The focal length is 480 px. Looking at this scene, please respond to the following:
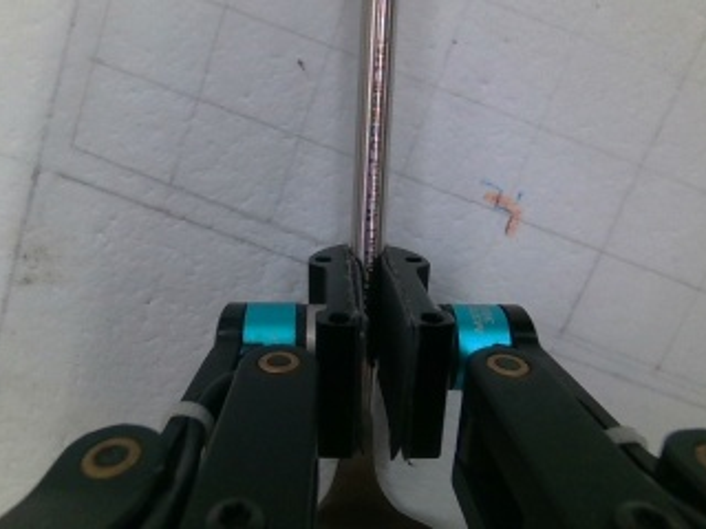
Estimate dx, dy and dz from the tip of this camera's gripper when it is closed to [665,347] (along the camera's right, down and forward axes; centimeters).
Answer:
(6.9, 1.2, 0.0)

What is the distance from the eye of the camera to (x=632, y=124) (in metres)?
0.105

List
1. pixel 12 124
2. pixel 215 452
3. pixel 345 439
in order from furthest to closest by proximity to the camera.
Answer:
pixel 12 124 → pixel 345 439 → pixel 215 452

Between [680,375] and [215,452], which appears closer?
[215,452]

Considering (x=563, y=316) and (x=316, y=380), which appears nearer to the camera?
(x=316, y=380)

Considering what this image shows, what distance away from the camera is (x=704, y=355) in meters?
0.114

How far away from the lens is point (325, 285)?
8.5 centimetres

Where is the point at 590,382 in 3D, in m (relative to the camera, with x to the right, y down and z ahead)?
(0.054, 0.027, 0.114)

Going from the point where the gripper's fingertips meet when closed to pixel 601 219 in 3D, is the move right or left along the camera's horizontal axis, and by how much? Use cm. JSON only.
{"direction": "right", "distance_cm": 5.2}

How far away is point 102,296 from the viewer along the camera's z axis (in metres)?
0.107

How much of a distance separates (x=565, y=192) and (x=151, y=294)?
0.095 m

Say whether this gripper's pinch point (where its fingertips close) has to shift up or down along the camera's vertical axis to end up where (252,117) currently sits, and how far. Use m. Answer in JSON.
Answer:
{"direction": "up", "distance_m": 0.038}

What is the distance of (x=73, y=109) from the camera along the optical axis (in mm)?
100

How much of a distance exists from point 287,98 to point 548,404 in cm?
7.7

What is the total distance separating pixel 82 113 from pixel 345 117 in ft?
0.189

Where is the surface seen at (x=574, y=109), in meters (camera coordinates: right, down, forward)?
(0.046, -0.033, 0.104)

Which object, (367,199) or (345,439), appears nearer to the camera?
(345,439)

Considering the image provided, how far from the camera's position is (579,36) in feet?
0.332

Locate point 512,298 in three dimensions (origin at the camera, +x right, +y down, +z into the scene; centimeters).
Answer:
(3.6, 0.8, 11.0)

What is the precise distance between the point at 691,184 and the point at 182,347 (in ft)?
0.389

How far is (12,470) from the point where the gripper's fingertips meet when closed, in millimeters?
99

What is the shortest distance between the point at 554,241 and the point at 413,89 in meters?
0.045

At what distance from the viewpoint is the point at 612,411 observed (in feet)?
0.380

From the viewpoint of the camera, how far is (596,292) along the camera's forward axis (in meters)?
0.111

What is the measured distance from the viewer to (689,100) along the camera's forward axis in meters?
0.104

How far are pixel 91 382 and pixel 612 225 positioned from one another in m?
0.125

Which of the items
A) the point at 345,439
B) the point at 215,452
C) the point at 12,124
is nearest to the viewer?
the point at 215,452
